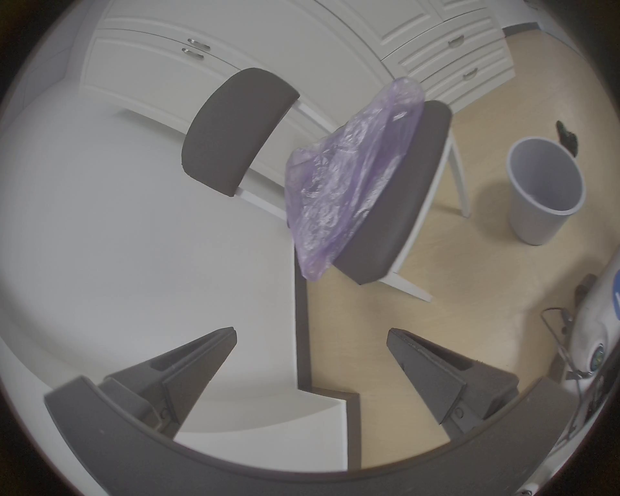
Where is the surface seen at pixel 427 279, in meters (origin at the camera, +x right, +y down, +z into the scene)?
(0.417, 0.110, 0.514)

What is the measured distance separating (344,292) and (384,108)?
72.9cm

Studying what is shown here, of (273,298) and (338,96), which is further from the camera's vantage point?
(273,298)

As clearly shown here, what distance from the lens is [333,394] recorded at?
555mm

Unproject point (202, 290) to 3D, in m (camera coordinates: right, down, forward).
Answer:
(-0.439, 0.171, 0.607)

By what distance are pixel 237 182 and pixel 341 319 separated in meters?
0.701

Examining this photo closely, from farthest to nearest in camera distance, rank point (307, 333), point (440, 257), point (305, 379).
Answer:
point (307, 333) > point (305, 379) > point (440, 257)

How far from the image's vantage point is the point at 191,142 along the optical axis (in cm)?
33.7

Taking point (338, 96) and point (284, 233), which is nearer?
point (338, 96)

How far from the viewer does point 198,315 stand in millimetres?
551

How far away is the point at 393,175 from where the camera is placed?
0.250 m

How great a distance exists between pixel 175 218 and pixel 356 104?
0.960m

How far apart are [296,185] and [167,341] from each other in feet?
2.159

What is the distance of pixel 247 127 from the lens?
0.378 meters

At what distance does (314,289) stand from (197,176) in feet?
2.625

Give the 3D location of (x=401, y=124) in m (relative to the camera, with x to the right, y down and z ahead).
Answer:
(0.158, -0.213, 0.223)

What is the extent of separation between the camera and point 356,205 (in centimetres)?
25.0

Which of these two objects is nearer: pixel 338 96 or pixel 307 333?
pixel 338 96

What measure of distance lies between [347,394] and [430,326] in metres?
0.428

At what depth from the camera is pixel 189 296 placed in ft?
1.816

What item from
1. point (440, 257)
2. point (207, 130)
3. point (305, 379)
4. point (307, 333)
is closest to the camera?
point (207, 130)

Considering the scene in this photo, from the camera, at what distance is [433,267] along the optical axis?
511 millimetres

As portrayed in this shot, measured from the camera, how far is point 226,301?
25.92 inches
